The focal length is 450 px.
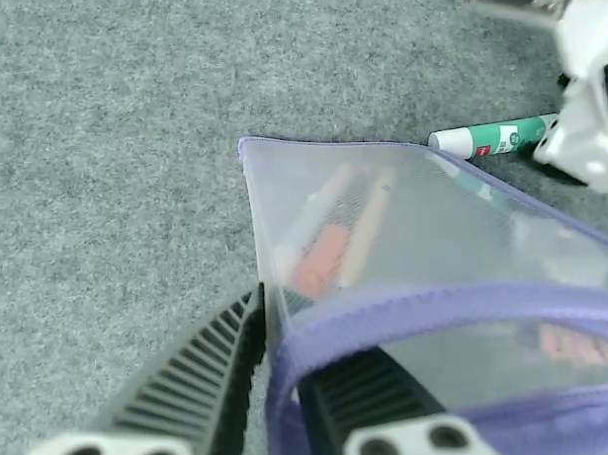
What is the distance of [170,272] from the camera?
0.276 m

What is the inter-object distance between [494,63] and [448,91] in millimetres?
38

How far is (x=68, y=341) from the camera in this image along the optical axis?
269mm

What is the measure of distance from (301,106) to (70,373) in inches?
8.55

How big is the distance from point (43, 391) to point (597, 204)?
1.193 feet

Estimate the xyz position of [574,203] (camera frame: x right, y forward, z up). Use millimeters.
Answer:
(174, 289, 15)

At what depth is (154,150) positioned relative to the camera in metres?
0.284

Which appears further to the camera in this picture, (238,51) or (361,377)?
(238,51)

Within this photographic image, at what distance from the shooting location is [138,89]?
289 millimetres

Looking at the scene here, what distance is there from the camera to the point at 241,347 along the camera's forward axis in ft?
0.351

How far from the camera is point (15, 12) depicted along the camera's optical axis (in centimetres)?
29.1

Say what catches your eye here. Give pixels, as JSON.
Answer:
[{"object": "pouch", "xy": [401, 245]}]

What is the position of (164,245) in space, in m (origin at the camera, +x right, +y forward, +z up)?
(-0.087, 0.278, -0.011)

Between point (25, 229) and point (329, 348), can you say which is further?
point (25, 229)

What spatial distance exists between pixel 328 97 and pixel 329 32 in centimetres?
4.5

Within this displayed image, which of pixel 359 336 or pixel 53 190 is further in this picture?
pixel 53 190

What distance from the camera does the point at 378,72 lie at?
0.972ft

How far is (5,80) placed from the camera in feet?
0.938
